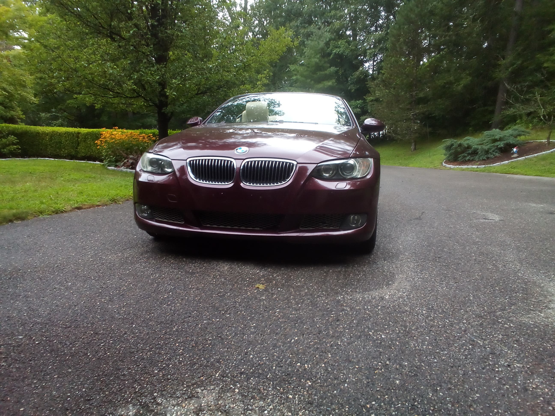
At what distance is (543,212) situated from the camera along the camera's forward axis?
5.27m

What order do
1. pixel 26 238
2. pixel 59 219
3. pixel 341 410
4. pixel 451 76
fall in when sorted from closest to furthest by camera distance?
pixel 341 410
pixel 26 238
pixel 59 219
pixel 451 76

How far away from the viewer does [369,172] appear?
2.88m

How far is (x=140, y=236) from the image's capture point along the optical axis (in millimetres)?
3740

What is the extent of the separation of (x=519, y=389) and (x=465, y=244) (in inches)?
90.4

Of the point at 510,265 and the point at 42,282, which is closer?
the point at 42,282

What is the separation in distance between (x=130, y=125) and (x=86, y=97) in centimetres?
1937

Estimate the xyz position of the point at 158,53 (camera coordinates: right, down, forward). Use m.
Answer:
(-2.78, -3.62, 9.07)

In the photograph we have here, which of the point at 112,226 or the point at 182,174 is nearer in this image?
the point at 182,174

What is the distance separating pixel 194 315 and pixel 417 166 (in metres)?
20.4

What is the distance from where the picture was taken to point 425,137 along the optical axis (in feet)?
96.9

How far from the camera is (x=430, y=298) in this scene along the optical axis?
238cm

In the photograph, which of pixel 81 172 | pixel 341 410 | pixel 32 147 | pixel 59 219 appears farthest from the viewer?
pixel 32 147

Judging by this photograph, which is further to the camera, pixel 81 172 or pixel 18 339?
pixel 81 172

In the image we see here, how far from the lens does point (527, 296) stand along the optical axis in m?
2.42

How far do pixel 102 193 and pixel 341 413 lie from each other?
5570 millimetres

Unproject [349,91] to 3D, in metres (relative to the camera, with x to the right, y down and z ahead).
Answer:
(6.78, -10.88, 36.31)

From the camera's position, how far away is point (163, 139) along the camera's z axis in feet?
10.9

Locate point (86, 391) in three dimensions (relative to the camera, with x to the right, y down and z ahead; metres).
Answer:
(-0.73, 0.71, 1.49)

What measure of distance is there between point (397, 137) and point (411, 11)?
837 centimetres

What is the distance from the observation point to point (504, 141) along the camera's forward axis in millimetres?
15617

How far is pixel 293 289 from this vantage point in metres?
2.50

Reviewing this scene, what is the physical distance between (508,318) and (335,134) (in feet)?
6.20
